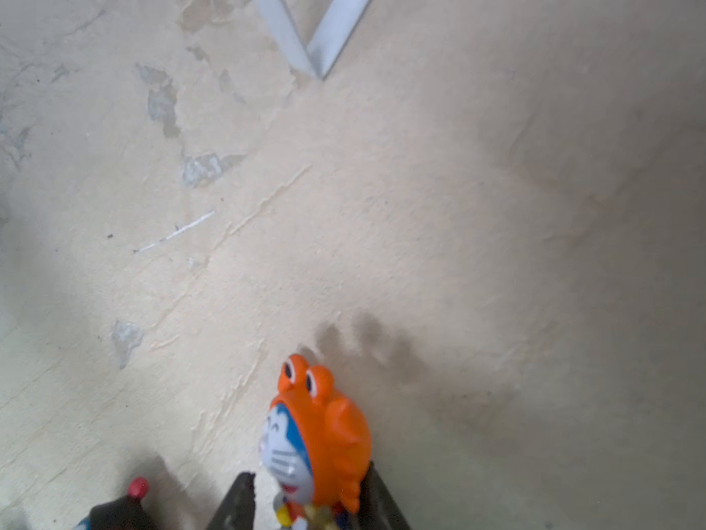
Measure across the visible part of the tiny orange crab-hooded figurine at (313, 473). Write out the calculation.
Real size ≈ 2.4 cm
Edges: (261, 461), (360, 485)
Apparent size = √((360 − 261)² + (485 − 461)²) = 102 px
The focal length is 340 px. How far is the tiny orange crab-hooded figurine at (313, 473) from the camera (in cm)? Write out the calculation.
Depth = focal length × real size / apparent size = 340 × 2.4 / 102 = 8.0 cm
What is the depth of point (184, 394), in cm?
12.4
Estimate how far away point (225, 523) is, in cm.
7.4
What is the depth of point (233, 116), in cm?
12.9
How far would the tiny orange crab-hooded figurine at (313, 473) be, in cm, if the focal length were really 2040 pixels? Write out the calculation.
Depth = focal length × real size / apparent size = 2040 × 2.4 / 102 = 48.0 cm
